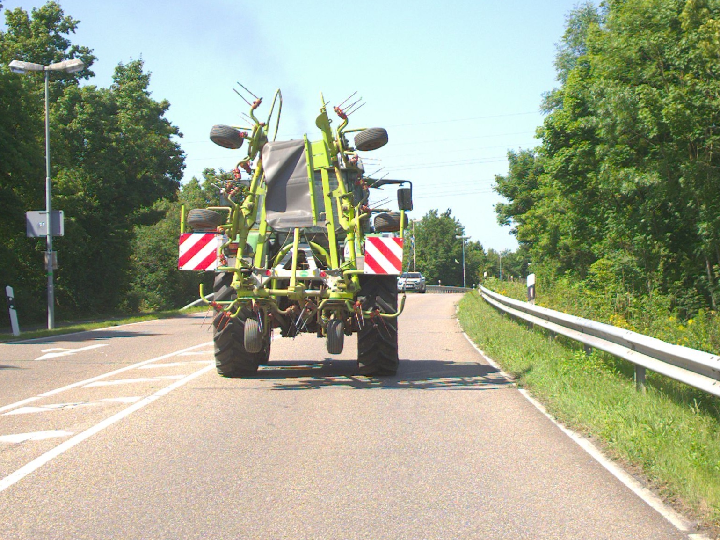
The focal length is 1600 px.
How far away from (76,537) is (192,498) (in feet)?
4.70

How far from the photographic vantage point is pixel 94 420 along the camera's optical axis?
14767mm

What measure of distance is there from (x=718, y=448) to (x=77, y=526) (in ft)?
13.6

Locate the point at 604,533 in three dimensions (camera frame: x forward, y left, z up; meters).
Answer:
(8.65, -1.32, -1.41)

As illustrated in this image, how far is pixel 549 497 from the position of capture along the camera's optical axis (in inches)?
389

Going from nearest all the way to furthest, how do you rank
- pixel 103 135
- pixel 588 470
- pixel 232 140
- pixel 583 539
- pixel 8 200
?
pixel 583 539 → pixel 588 470 → pixel 232 140 → pixel 8 200 → pixel 103 135

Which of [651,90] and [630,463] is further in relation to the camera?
[651,90]

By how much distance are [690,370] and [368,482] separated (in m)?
3.89

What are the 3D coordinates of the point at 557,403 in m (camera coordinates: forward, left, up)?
(15.85, -1.96, -1.31)

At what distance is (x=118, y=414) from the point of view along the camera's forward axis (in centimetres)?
1529

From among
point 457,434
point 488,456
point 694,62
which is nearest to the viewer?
point 488,456

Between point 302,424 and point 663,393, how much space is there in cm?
329

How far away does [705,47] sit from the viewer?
3732 cm

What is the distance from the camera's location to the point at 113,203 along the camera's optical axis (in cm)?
5843

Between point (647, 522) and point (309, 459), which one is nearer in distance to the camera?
point (647, 522)

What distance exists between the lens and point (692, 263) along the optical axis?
4239 cm

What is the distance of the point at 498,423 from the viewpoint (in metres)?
14.4

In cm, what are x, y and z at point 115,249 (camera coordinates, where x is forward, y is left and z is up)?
(6070, 926, 79)

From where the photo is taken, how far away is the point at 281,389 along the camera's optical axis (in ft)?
60.0

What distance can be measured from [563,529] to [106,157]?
177ft

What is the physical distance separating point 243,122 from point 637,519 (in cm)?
1042

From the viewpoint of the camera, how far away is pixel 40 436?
13.4 metres
